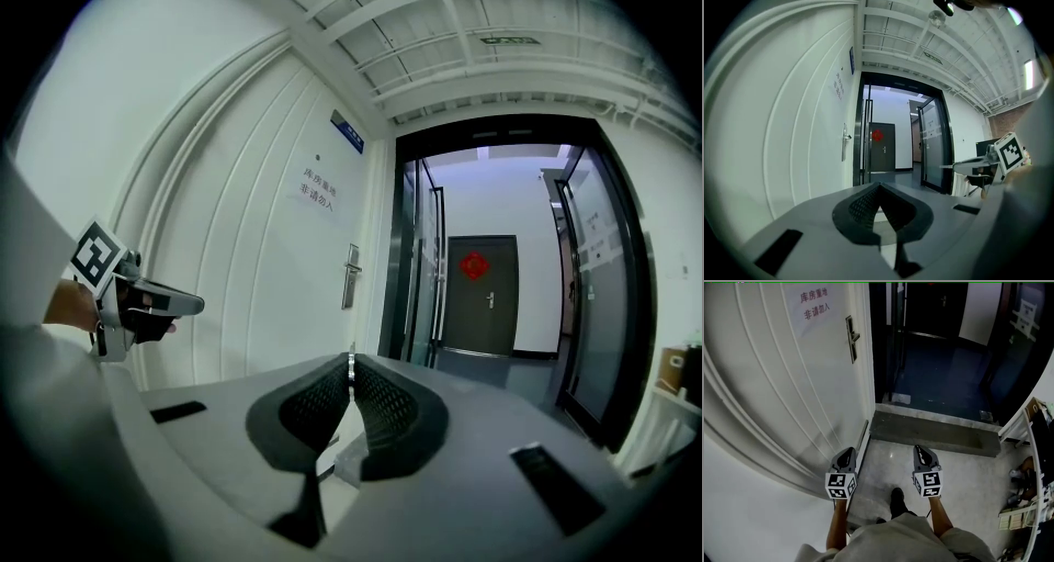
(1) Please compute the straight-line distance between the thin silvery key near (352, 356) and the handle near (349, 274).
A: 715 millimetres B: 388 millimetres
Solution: A
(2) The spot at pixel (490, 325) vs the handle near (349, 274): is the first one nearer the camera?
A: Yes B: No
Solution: B
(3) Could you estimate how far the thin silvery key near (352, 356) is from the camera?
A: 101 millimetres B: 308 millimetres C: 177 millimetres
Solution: A
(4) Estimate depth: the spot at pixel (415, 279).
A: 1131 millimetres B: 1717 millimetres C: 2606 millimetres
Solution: A
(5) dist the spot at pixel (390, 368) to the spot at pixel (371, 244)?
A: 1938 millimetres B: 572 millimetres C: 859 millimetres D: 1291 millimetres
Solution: C
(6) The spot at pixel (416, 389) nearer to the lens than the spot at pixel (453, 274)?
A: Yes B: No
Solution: A
